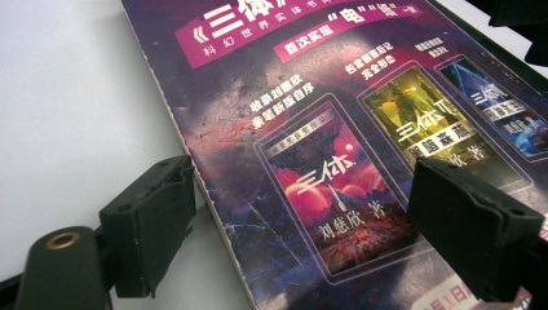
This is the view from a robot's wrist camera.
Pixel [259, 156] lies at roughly 129 millimeters from the camera.
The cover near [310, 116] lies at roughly 142 millimeters from the camera.
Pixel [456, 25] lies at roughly 172 millimeters from the camera.
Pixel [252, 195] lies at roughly 116 millimeters from the camera.
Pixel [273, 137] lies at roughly 135 millimeters from the camera.
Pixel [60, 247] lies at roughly 60 millimeters from the camera.
